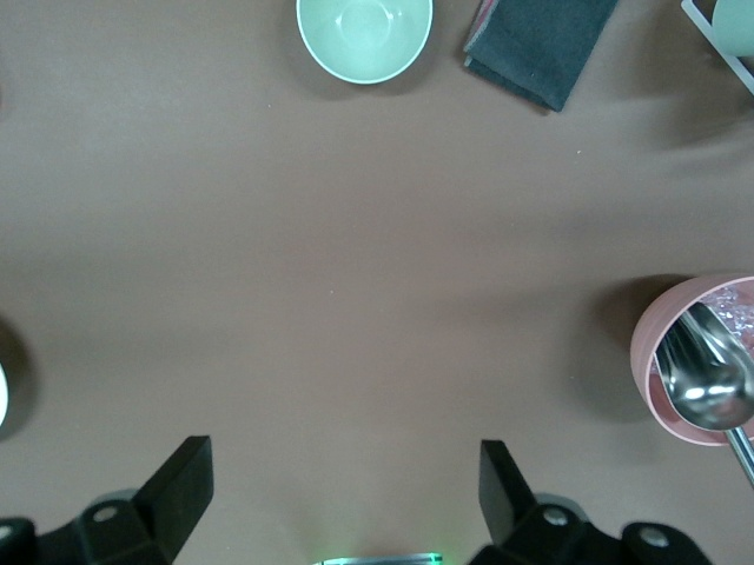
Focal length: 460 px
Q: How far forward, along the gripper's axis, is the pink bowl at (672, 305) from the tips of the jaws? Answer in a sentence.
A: Moving straight along its axis, the tool tip reaches the level of the pink bowl after 0.31 metres.
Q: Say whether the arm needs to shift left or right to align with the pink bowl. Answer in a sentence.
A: The side of the gripper that the pink bowl is on is the right.
